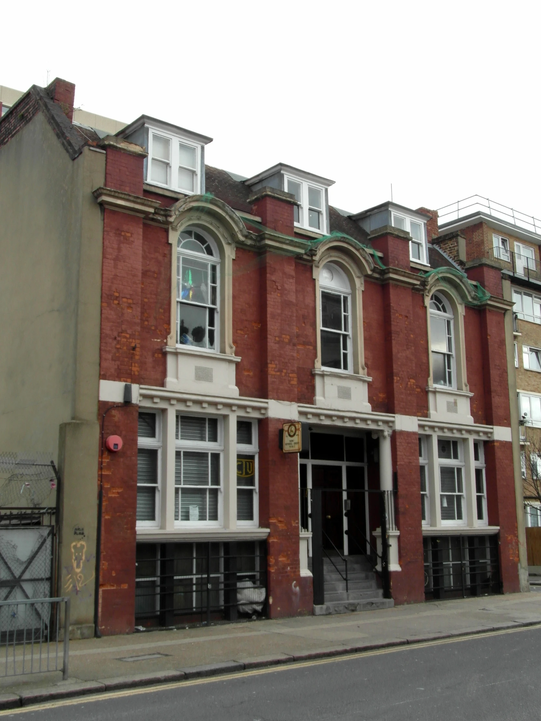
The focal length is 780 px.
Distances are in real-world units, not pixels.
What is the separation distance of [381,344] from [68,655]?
37.2 ft

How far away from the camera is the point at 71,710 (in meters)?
8.47

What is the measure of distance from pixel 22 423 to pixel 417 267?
11.4 metres

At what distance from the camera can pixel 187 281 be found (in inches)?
650

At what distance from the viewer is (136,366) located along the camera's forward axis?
48.8 feet

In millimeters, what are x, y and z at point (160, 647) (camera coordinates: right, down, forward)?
(-1720, 4506, 12305)

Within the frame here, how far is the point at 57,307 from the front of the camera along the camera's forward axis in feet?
50.0

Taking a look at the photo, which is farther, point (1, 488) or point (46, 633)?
point (1, 488)

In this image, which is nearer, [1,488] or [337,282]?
[1,488]

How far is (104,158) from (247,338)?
15.6 ft

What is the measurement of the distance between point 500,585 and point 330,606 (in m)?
6.52

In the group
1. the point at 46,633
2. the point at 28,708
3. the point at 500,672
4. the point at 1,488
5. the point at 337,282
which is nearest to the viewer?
the point at 28,708

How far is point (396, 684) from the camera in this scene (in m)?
9.65

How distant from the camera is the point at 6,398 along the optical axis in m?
16.6

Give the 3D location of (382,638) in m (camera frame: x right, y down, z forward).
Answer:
(1.89, 4.69, 13.21)

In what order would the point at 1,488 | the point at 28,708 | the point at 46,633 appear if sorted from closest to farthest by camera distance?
the point at 28,708 < the point at 46,633 < the point at 1,488

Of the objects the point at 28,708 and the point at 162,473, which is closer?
the point at 28,708

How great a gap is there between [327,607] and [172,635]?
4254mm

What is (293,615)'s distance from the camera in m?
16.3

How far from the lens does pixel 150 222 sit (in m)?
15.8

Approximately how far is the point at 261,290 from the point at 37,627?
836 cm

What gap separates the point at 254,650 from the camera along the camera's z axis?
11992 mm

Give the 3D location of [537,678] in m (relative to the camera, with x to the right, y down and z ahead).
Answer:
(3.36, 4.01, 9.87)
